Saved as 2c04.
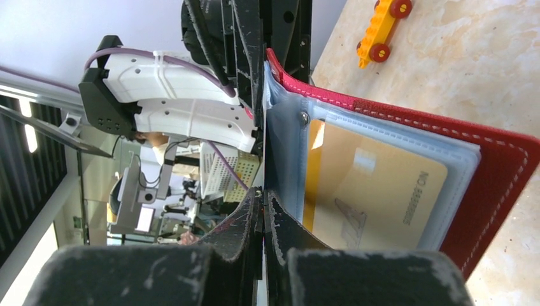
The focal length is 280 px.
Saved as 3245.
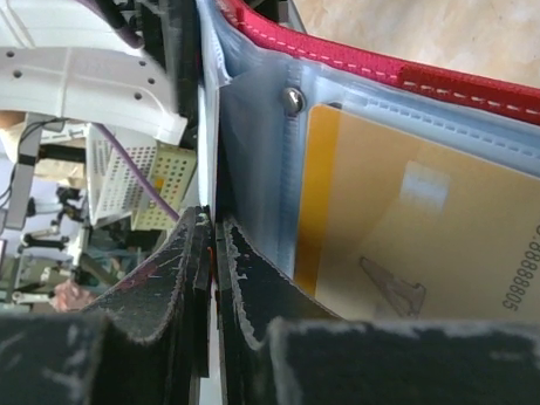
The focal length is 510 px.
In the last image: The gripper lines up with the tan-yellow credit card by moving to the right.
